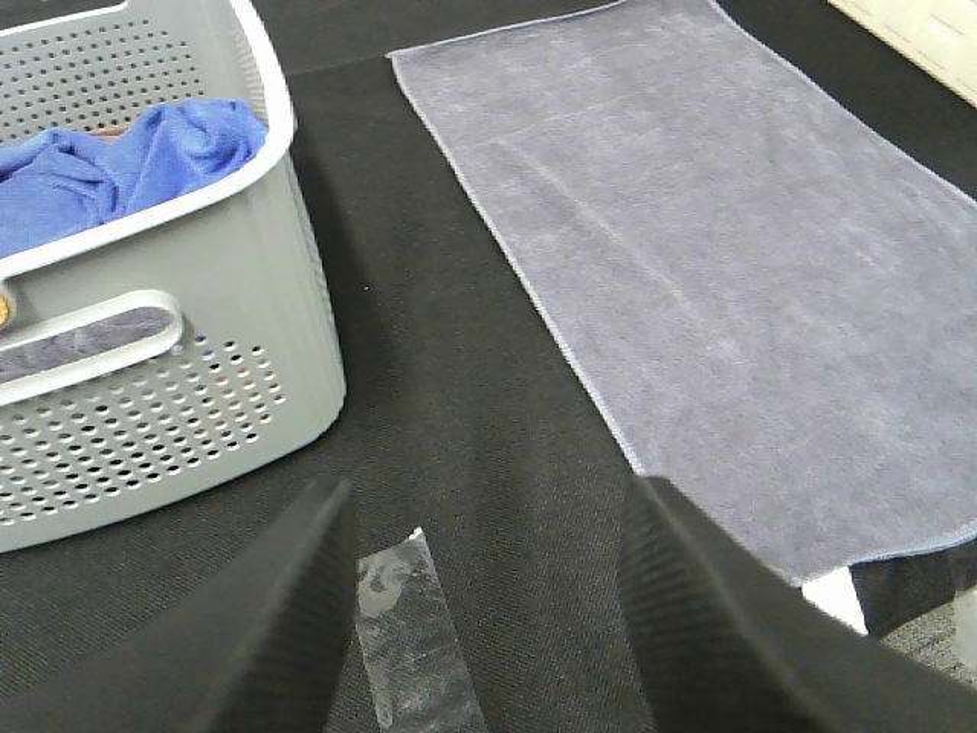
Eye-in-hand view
> How far is it, along the gripper's heading, from the fingertips to the bright blue cloth near 124,161? (in centimetres) Tell me briefly.
The bright blue cloth near 124,161: 38.5 cm.
> Determine if the bright blue cloth near 124,161 is positioned left of the end effector.
Yep
> Gripper-frame vertical error to the bright blue cloth near 124,161? (in centimetres) Tell me briefly.
Around 0.4 cm up, I think.
